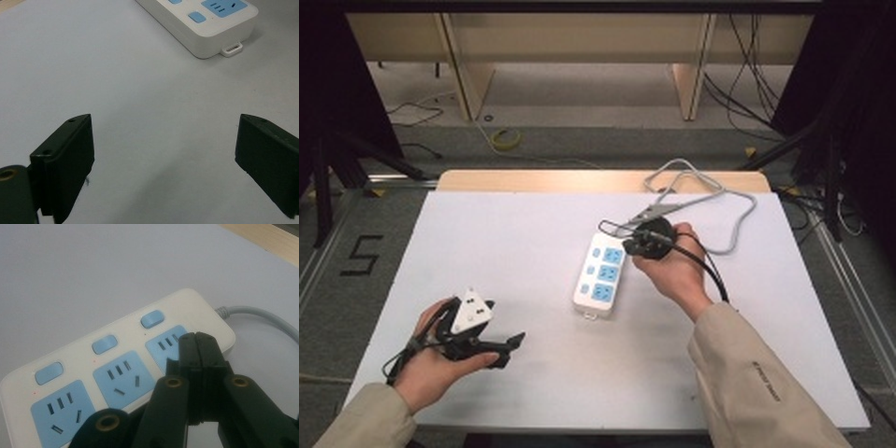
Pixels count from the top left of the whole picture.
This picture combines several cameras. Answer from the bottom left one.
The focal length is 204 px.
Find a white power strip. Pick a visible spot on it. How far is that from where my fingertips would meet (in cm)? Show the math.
Where the fingertips would meet: at (193, 347), depth ≈ 11.2 cm
White power strip: at (73, 368), depth ≈ 14.5 cm
Ahead = object depth − fingertip depth = 14.5 − 11.2 = 3.3 cm
Right of the fingertips ≈ -8.3 cm
Down from the fingertips ≈ 1.7 cm
Straight-line distance = √(ahead² + right² + down²) = √(3.3² + (-8.3)² + 1.7²) = 9.1 cm
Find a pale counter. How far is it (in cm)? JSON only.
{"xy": [73, 275], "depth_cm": 22.9}
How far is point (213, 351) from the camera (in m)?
0.09
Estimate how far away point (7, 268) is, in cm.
22.9
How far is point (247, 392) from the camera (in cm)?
6.6
